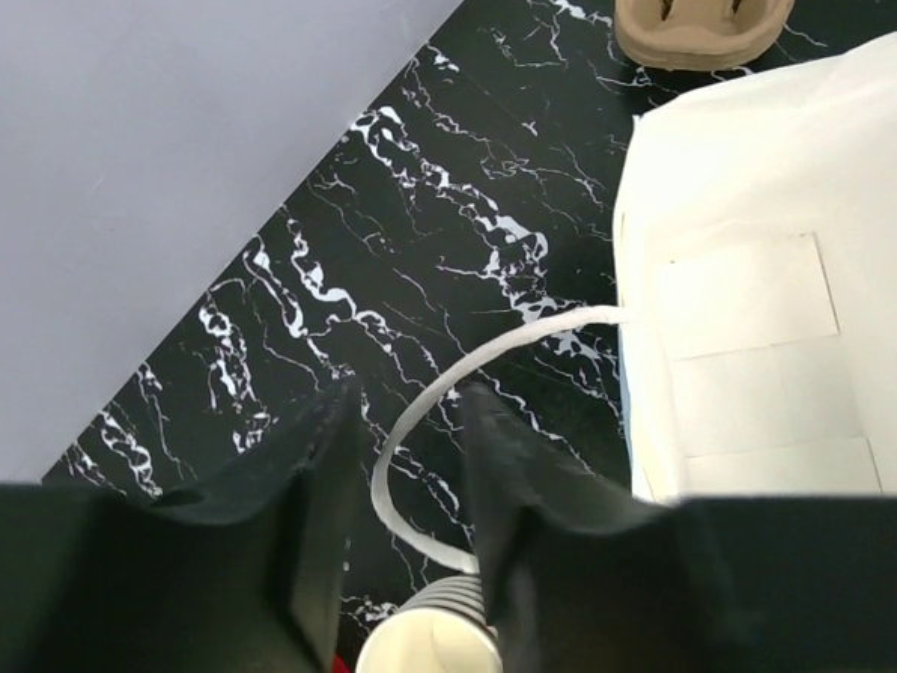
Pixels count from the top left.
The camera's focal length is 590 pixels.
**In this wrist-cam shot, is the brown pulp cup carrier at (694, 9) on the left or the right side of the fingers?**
right

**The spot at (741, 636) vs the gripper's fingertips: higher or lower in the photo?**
lower

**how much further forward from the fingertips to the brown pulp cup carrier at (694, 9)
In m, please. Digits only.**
0.351

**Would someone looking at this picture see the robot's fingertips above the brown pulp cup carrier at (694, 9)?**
no

